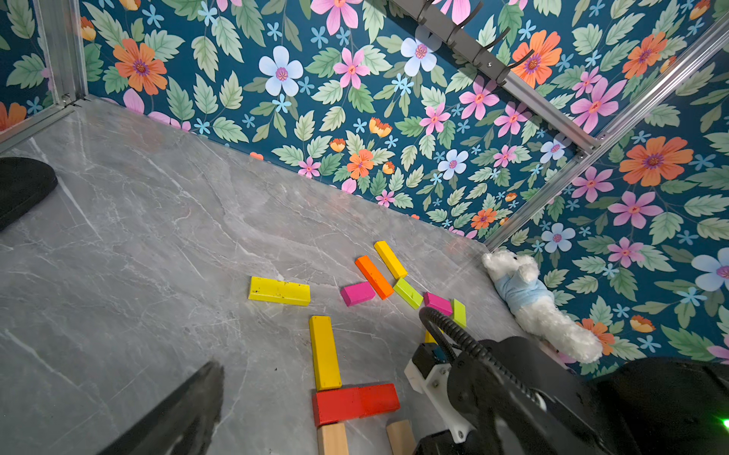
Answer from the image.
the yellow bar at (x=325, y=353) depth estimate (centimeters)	34.1
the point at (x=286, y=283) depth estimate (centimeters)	38.5
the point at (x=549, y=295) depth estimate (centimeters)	60.2
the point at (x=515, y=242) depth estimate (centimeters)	85.9
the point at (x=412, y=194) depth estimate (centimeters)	75.8
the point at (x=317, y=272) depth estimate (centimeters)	44.8
